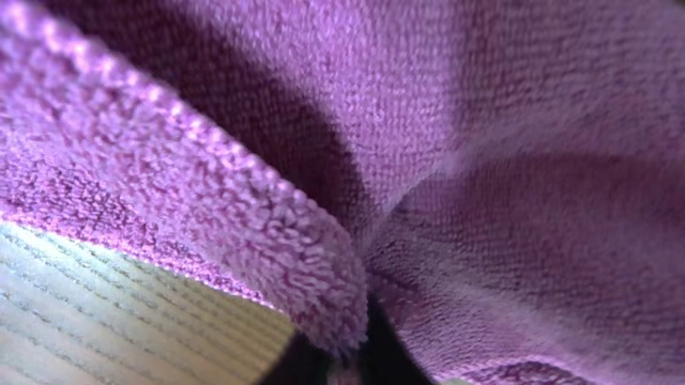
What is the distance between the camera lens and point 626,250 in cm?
10.2

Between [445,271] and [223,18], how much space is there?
8.7cm

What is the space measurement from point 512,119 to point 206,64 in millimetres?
72

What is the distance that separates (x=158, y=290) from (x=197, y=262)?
1.8 centimetres

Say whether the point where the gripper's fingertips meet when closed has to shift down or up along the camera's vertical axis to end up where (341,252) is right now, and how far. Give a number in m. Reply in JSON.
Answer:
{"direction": "up", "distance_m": 0.022}

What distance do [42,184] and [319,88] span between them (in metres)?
0.070

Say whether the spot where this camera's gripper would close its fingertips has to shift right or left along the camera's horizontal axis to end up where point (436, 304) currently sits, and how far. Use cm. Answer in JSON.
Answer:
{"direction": "right", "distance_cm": 3.0}

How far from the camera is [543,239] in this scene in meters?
0.100

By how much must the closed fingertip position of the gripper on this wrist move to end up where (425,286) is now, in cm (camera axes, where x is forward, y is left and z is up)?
(0.9, -2.6, 0.6)

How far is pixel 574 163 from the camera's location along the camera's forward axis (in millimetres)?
96

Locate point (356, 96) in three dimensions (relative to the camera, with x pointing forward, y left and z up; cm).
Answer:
(8.1, -0.4, 2.2)

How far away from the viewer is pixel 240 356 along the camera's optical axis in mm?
112

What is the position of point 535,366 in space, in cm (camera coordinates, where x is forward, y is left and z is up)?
(11.7, -6.7, -6.0)

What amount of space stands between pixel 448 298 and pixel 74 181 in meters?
0.106

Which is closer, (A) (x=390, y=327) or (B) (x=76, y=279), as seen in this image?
(A) (x=390, y=327)

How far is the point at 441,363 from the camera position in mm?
110

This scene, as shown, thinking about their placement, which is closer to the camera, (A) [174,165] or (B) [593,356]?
(A) [174,165]

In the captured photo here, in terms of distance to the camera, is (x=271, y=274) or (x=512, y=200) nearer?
(x=271, y=274)

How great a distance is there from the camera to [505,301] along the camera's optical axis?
10.5 cm

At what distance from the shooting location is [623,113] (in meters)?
0.088

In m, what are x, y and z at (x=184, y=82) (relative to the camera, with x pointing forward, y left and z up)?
(0.075, 0.034, 0.024)

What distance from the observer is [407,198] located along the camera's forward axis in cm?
9.6

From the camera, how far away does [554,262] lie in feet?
0.334

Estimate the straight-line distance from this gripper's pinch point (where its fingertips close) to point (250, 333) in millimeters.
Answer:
33
